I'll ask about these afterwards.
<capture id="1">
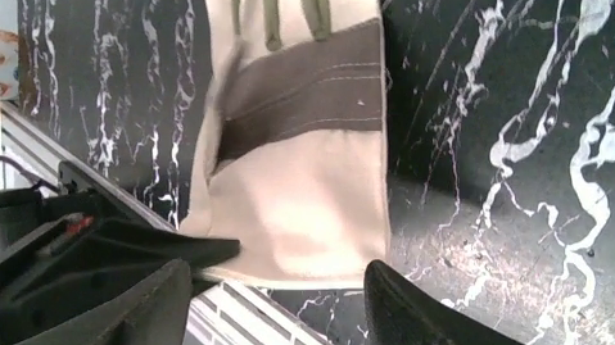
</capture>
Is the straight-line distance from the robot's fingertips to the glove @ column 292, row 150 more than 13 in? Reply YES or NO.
NO
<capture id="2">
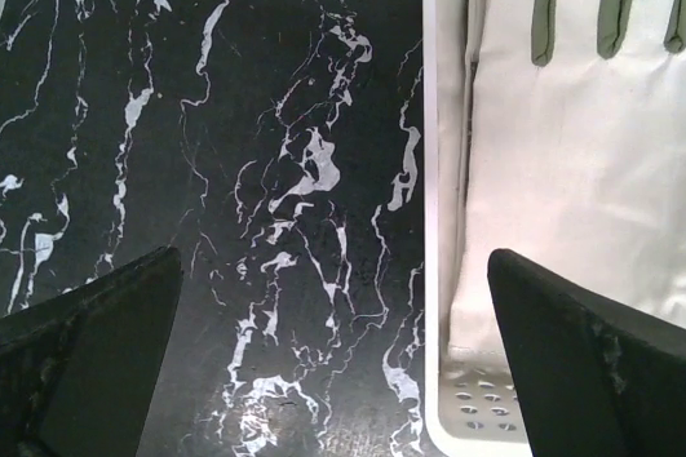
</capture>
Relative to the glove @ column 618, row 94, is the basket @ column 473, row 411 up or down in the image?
down
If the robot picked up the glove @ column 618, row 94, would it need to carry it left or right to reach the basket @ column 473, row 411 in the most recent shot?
left
